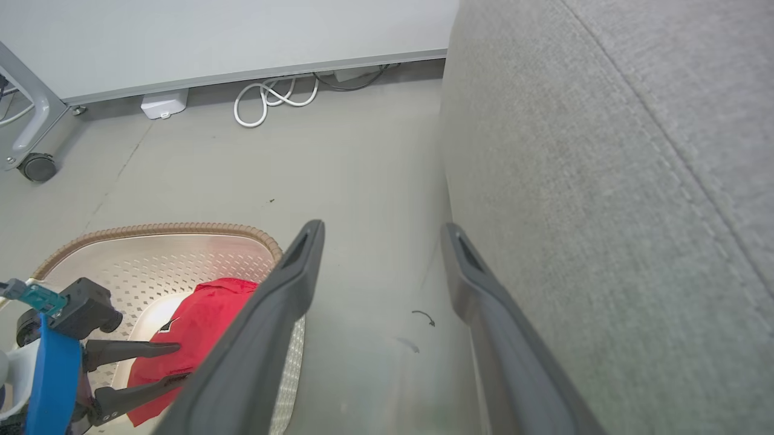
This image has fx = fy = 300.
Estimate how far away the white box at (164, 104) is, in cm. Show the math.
True size ≈ 9.9 cm
Endpoints: (141, 108), (186, 102)
Apparent size = sqrt((186 - 141)^2 + (108 - 102)^2) = 45 px
Distance = focal length * true size / apparent size = 300 * 9.9 / 45 = 66.0 cm
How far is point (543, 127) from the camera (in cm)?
14.7
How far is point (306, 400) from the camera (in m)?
0.35
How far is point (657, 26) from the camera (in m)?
0.12
